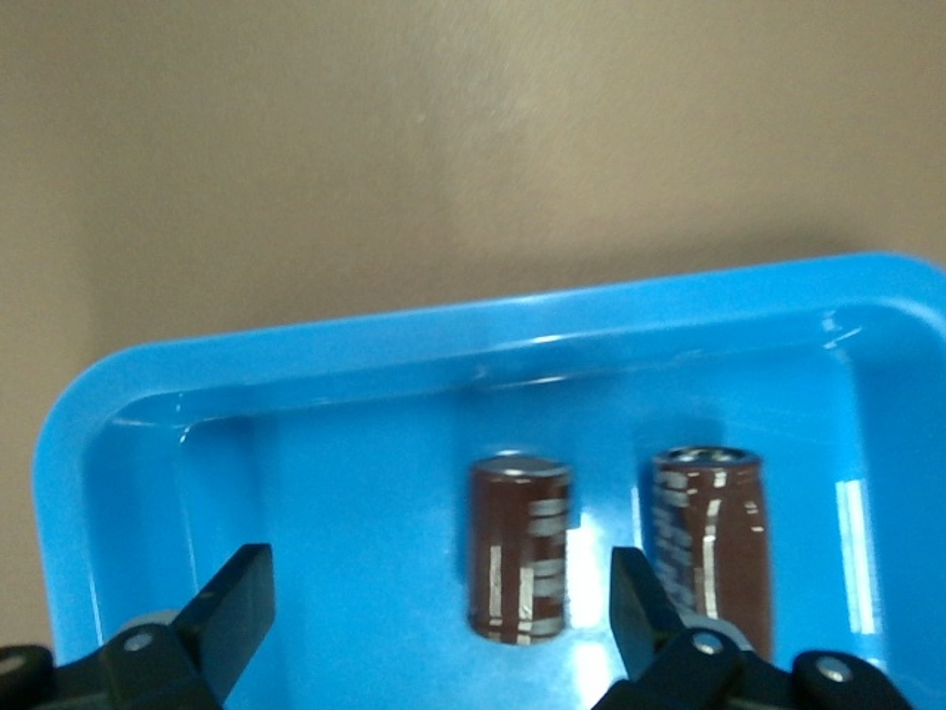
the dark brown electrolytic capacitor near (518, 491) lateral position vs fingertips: right 21 mm
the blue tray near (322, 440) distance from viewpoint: 178 mm
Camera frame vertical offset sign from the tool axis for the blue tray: up
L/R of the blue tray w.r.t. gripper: left
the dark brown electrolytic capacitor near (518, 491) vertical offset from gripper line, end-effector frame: up 29 mm
